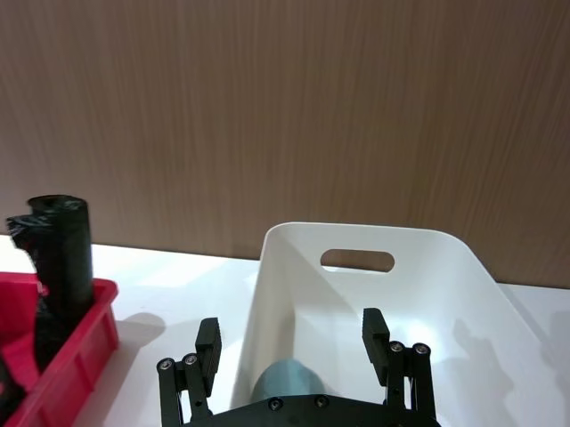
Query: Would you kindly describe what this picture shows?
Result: A black two-fingered gripper is positioned over a white bin with a rounded, light blue-grey object inside, beside a red bin holding a black roll, all on a white table in front of a wood-grain panel.
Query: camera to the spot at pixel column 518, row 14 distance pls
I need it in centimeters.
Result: The camera is 31.8 centimetres from the spot at pixel column 518, row 14.
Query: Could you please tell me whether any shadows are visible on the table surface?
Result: Yes, soft shadows are visible on the white table surface.
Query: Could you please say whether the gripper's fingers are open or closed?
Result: The gripper's fingers are open, with a clear gap between them.
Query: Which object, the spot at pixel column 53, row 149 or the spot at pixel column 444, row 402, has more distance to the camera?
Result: The spot at pixel column 53, row 149 is more distant.
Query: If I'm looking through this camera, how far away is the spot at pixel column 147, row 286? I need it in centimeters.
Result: It's roughly 44.2 centimetres from the lens.
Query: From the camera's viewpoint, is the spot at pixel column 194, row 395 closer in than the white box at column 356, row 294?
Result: Yes
